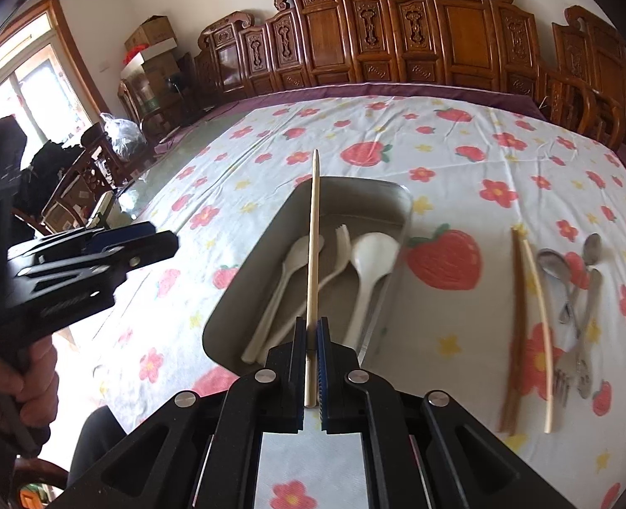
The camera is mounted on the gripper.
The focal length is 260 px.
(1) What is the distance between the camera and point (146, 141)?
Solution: Around 1361 mm.
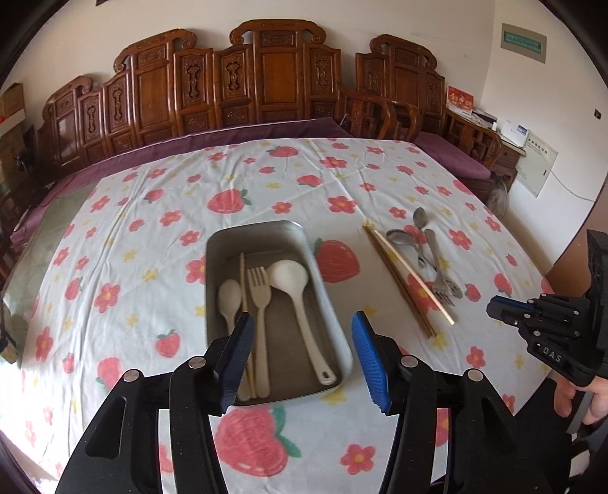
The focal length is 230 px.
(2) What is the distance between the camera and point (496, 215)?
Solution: Around 1348 mm.
